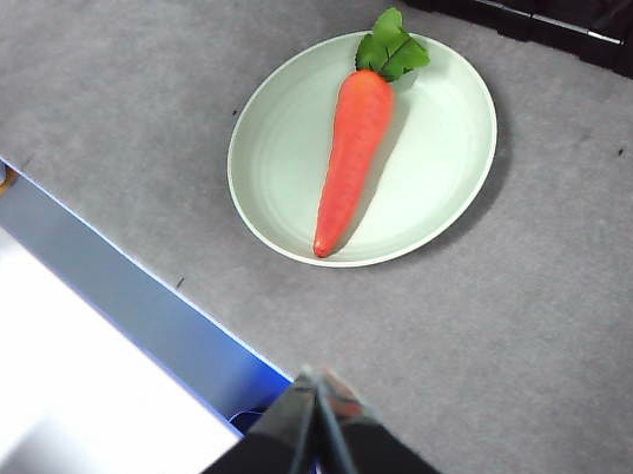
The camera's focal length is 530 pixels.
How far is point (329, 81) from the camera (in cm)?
44.8
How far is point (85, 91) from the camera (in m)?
0.53
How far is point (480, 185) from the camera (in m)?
0.36
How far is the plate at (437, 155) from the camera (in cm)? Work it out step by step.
Actual size ≈ 20.0 cm
Opposite edges: (230, 141), (493, 159)
Size in pixels = sqrt((493 - 230)^2 + (159 - 141)^2) = 264 px
Distance from the camera = focal length * actual size / size in pixels = 530 * 20.0 / 264 = 40.2 cm
